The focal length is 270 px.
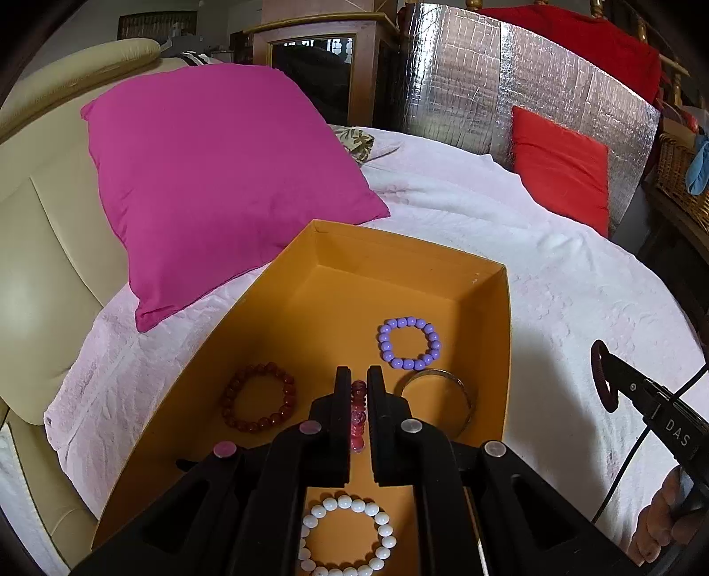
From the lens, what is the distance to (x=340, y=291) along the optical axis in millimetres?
283

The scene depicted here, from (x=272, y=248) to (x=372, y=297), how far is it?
0.420 ft

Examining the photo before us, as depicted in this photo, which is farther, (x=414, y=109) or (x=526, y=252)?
(x=414, y=109)

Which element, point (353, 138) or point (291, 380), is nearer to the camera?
point (291, 380)

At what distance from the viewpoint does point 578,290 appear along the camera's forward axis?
0.32 m

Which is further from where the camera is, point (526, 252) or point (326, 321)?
point (526, 252)

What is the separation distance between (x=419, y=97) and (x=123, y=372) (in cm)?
106.3

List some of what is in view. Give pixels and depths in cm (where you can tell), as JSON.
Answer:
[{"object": "silver bangle", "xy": [437, 390]}, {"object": "wicker basket", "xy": [678, 172]}, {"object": "white bead bracelet", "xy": [346, 539]}, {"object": "magenta pillow", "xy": [213, 177], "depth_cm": 23.5}, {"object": "silver foil panel", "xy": [488, 101], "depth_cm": 64.8}, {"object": "pink bead bracelet", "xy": [358, 414]}]

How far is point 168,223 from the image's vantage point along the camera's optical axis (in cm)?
21.2

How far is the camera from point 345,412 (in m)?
0.09

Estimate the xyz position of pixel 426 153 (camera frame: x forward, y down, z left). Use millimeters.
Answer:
(492, -315, -151)

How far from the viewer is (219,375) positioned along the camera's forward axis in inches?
7.34

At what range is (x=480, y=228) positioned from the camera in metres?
0.42

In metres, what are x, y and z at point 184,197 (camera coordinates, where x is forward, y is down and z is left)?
(0.217, -0.106, 0.168)

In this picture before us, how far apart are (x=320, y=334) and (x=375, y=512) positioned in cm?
15.6

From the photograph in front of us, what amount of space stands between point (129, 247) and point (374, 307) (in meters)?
0.27

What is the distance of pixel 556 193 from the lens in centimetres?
59.2

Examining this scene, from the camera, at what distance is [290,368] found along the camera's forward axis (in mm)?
218
